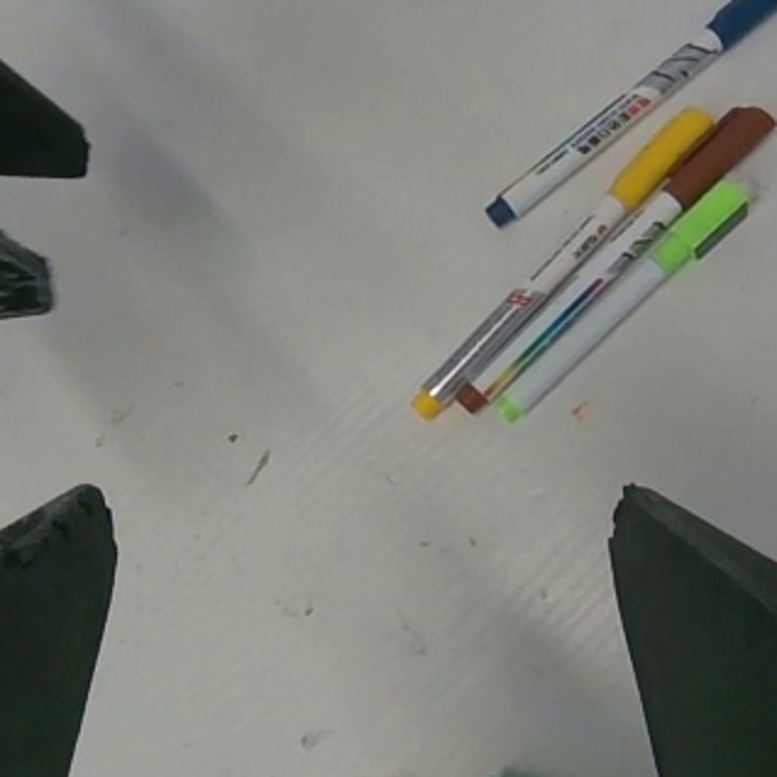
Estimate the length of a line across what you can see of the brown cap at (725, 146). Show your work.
Actual size ≈ 3.9 cm
Edge pixels: (676, 196), (760, 111)
Apparent size = sqrt((760 - 676)^2 + (196 - 111)^2) = 120 px
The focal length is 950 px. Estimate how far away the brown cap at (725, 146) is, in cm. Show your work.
Depth = focal length * actual size / apparent size = 950 * 3.9 / 120 = 30.9 cm
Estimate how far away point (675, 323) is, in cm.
31.7
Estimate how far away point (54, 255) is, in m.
0.416
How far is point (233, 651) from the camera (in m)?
0.339
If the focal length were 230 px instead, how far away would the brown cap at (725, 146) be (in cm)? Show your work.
Depth = focal length * actual size / apparent size = 230 * 3.9 / 120 = 7.5 cm
